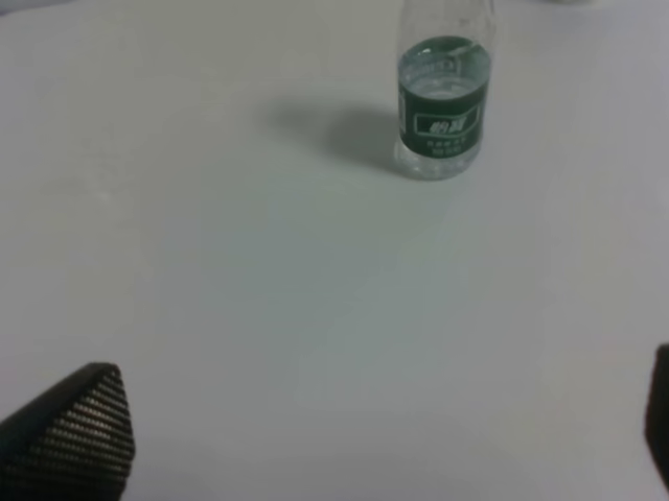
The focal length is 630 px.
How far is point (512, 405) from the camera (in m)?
0.341
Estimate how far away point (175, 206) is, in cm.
47.3
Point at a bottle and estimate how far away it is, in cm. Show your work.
Location: (442, 99)
Opposite edges: (397, 88), (487, 91)
Size in pixels = sqrt((487 - 397)^2 + (91 - 88)^2) = 90 px
Actual size ≈ 5.6 cm
Distance = focal length * actual size / size in pixels = 630 * 5.6 / 90 = 39.2 cm
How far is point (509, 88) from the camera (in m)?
0.511
